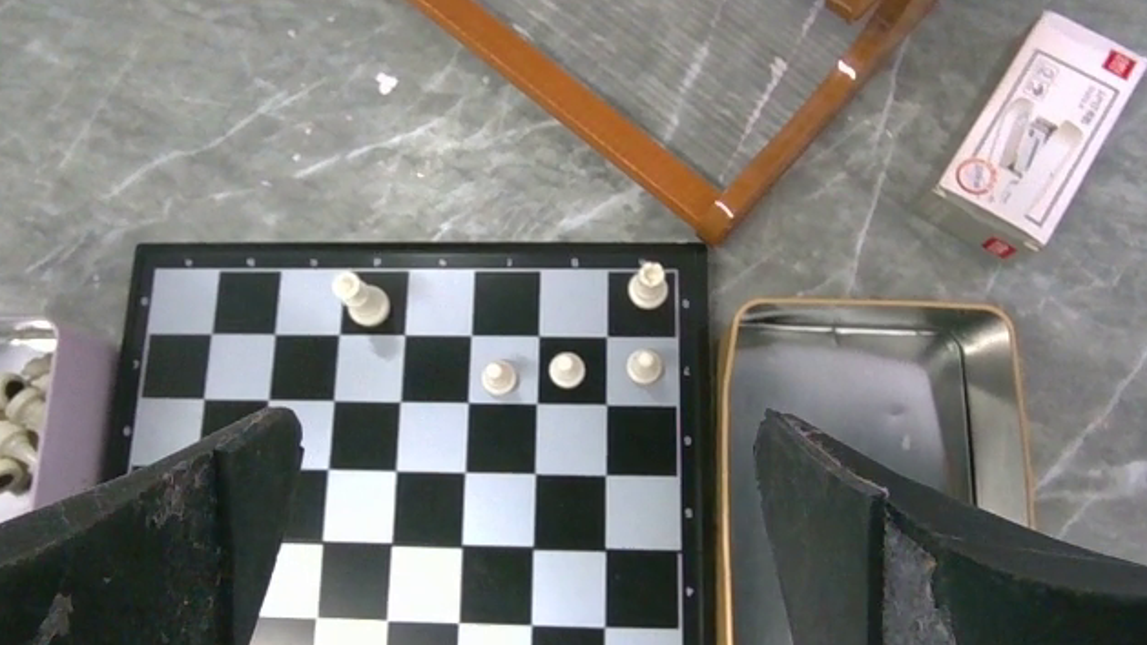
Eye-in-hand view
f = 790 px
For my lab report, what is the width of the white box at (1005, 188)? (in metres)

It's about 0.053m across.

